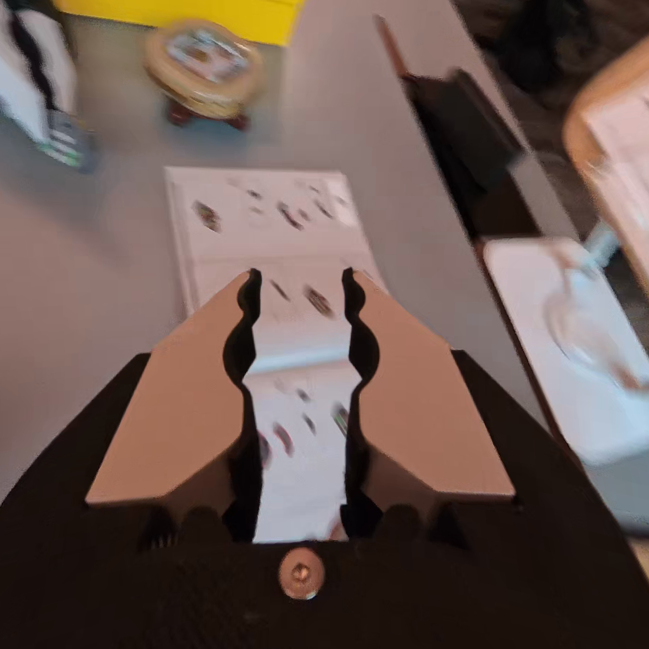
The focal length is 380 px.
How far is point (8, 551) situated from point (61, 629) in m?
0.018

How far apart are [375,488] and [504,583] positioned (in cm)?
2.6

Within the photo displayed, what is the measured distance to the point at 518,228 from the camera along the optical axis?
1.525 ft

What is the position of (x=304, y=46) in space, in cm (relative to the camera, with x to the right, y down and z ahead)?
(-2.6, -34.3, 45.6)

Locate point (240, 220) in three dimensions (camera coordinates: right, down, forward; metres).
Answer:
(-0.076, -0.094, 0.337)

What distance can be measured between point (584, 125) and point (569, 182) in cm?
187.4

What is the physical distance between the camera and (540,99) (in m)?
2.059

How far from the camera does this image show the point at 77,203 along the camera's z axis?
29.2 cm

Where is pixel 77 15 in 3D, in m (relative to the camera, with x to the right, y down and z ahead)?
(-0.246, -0.307, 0.354)

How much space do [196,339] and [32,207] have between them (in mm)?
280

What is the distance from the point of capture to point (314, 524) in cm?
27.2

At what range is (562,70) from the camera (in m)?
2.278

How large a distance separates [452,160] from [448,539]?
0.490m

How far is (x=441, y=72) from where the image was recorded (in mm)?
537

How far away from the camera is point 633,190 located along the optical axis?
11.43 inches

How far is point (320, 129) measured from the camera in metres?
0.414

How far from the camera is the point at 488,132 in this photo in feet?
1.412
